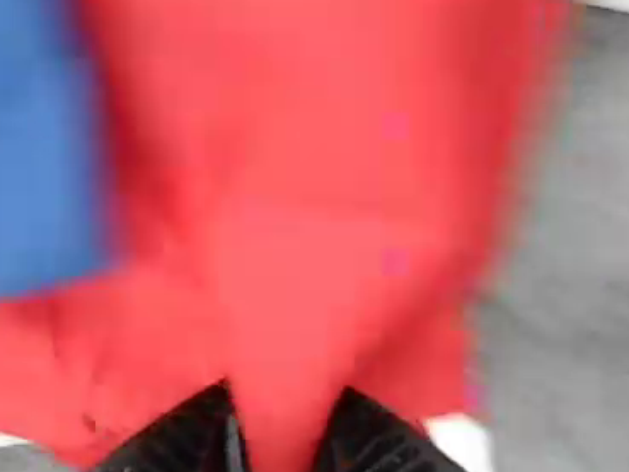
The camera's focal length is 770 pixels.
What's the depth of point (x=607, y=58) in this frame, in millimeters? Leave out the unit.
187

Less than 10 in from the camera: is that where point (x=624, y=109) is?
Yes

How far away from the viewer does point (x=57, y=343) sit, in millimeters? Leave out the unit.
184

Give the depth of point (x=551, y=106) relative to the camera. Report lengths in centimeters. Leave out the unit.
18.8

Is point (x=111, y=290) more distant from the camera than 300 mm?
No

